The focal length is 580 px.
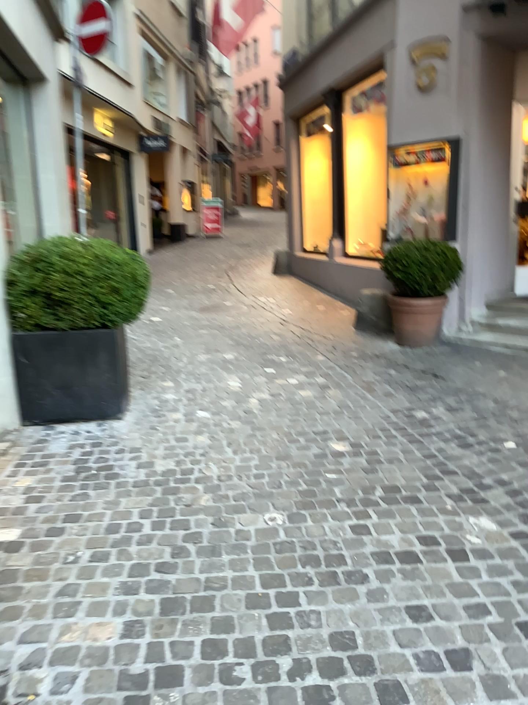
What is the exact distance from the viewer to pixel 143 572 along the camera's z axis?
217 centimetres

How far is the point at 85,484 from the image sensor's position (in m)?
2.86

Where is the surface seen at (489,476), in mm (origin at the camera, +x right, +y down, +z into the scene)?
(1134, 658, 2924)

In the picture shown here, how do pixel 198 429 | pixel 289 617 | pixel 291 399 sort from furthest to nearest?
1. pixel 291 399
2. pixel 198 429
3. pixel 289 617

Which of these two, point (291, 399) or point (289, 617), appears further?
point (291, 399)

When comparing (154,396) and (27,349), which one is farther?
(154,396)

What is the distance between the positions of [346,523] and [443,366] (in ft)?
8.07

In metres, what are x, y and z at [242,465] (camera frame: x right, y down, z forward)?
(-0.11, 0.64, 3.10)

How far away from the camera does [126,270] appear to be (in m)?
3.77

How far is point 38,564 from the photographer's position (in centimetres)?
221

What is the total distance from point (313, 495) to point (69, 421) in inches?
68.3

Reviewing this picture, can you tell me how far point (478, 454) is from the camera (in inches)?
126

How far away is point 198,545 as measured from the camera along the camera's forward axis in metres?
2.35

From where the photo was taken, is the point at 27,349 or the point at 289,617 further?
the point at 27,349

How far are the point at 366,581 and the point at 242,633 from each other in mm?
530

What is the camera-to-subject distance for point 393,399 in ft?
13.1

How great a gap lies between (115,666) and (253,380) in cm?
277

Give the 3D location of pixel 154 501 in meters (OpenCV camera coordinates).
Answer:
(-0.50, 0.72, 2.70)

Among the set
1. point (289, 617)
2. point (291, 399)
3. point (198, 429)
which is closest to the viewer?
point (289, 617)

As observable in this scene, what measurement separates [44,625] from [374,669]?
1.05 m

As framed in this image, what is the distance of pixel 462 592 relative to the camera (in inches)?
80.9

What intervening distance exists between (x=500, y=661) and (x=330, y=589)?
588 millimetres

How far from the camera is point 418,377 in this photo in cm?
441
